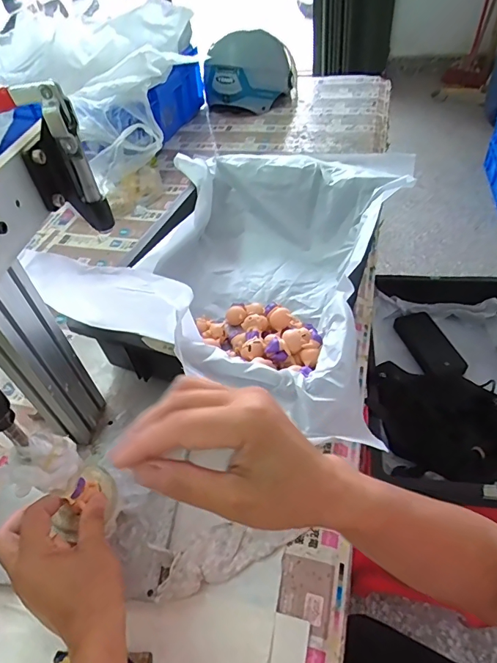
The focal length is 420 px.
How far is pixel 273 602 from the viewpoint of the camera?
381 mm

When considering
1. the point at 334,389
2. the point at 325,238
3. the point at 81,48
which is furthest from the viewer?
the point at 81,48

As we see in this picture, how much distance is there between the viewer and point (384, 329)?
844 mm

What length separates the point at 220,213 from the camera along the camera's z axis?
0.730 m

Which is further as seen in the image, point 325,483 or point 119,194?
point 119,194

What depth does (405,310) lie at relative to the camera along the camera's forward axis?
872 mm

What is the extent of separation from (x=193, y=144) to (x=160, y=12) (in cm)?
36.5

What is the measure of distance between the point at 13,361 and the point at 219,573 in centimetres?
27.3

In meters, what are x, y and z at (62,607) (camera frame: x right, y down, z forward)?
(-0.138, 0.205, 0.315)

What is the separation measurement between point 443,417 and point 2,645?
2.120ft

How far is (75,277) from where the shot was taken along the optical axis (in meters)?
0.401

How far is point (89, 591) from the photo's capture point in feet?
1.065

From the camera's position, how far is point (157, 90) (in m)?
0.918

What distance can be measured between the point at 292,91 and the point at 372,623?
1.194 meters

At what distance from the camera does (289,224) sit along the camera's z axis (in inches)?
27.70

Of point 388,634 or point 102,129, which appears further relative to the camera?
point 102,129

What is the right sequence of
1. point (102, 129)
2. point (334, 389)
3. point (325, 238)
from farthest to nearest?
point (102, 129)
point (325, 238)
point (334, 389)

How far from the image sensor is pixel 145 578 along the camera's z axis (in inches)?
15.60

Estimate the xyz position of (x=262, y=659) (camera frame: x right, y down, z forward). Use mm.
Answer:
(12, 272, 352)

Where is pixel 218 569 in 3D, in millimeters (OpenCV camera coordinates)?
(-29, 224, 399)

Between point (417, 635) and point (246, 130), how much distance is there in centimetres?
101.7

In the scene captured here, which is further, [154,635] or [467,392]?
[467,392]

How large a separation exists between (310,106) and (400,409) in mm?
817
